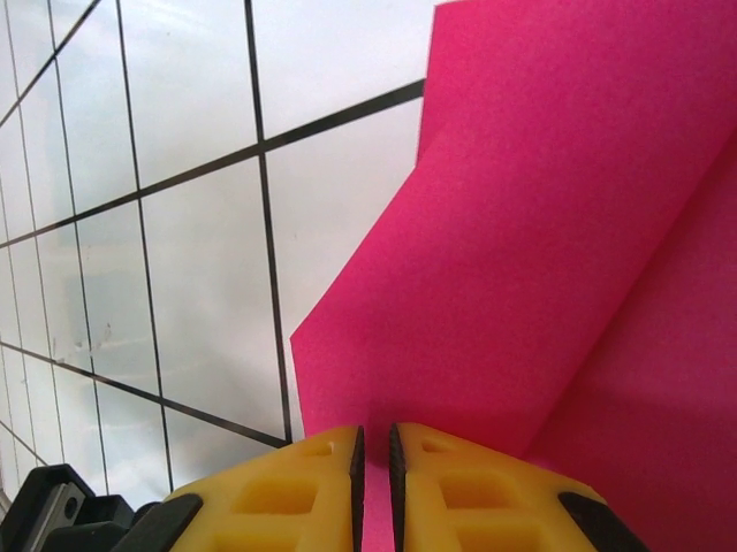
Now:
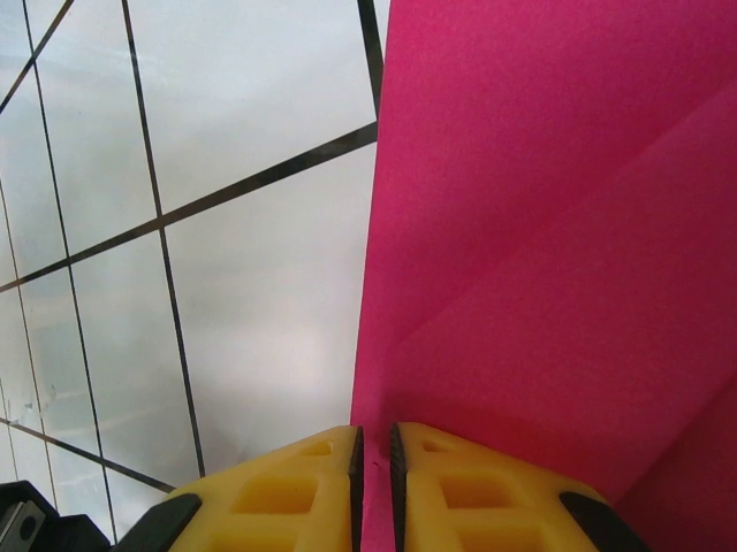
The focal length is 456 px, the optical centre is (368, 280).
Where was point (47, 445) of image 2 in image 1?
[97, 385]
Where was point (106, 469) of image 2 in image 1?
[165, 408]
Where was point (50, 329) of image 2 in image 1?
[109, 266]
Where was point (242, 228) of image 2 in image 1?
[369, 150]
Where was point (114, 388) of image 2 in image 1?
[183, 326]
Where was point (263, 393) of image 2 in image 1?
hidden
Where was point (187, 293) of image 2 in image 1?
[287, 224]
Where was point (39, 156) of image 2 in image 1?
[113, 85]
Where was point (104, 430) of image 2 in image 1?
[166, 370]
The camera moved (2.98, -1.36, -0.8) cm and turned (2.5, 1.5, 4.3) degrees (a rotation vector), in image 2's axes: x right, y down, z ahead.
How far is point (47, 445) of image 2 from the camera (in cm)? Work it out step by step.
Same point in image 1: (97, 385)
Lens distortion: small
With the camera's turn undone = (97, 385) rotated by (-2.5, -1.5, -4.3) degrees = (87, 429)
Parallax in x = 87 - 47 = 40 px
Pixels from centre = 87 - 368 = -281 px
Depth = (focal length * move right - pixels from centre * move ahead) / parallax = (456 * 2.98 - (-281) * (-0.8)) / 40 = (1358.88 - 224.8) / 40 = 1134.08 / 40 = 28.4 cm
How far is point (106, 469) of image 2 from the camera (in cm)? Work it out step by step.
Same point in image 1: (165, 408)
Lens distortion: small
With the camera's turn undone = (165, 408) rotated by (-2.5, -1.5, -4.3) degrees = (159, 447)
Parallax in x = 159 - 106 = 53 px
Pixels from centre = 159 - 368 = -209 px
Depth = (focal length * move right - pixels from centre * move ahead) / parallax = (456 * 2.98 - (-209) * (-0.8)) / 53 = (1358.88 - 167.2) / 53 = 1191.68 / 53 = 22.5 cm
